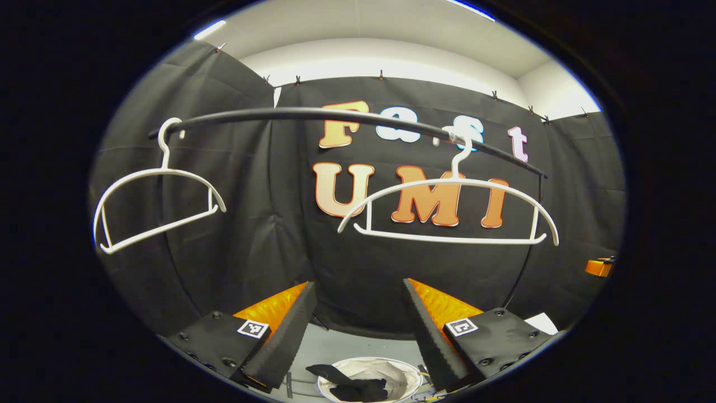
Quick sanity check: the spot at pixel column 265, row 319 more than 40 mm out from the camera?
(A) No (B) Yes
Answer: B
